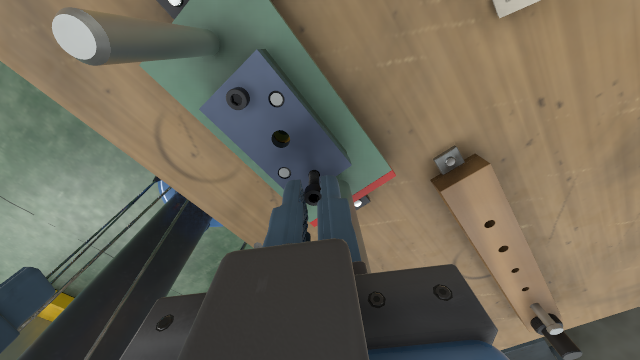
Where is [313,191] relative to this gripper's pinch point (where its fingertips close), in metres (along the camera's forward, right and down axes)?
(-0.007, 0.000, -0.003)

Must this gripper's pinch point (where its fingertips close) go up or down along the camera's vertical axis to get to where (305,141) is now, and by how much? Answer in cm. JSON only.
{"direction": "up", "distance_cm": 3.8}

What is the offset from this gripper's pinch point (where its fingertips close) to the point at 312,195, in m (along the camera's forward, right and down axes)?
(0.000, -0.001, 0.001)

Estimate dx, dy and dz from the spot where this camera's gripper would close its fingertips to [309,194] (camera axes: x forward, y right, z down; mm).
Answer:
(-6, -3, -1)

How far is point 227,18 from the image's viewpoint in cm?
15.2

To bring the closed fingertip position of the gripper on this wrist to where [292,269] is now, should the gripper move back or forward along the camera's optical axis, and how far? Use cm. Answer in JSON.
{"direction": "back", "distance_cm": 10.9}

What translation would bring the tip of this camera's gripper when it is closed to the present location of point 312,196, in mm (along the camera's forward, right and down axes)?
(0, -1, 1)

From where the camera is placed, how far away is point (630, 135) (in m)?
0.227

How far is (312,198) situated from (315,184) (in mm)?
10

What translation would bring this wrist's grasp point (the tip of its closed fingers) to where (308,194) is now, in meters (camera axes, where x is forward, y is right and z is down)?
(-0.006, -0.003, -0.001)

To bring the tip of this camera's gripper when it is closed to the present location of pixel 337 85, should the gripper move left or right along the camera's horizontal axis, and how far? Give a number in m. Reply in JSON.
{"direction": "right", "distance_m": 0.019}

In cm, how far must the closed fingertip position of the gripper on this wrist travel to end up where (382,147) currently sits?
10.6

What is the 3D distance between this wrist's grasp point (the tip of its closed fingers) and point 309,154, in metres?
0.033

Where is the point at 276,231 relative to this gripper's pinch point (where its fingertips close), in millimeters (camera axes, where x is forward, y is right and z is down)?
(-50, -16, 14)

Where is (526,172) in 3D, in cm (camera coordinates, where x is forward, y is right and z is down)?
(24.6, 22.2, -0.8)

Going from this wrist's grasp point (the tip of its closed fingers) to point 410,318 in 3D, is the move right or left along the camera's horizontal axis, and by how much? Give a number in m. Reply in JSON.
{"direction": "right", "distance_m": 0.027}

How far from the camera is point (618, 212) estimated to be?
277 mm

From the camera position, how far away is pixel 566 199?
0.265 m

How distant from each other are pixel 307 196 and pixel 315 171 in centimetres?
3.3
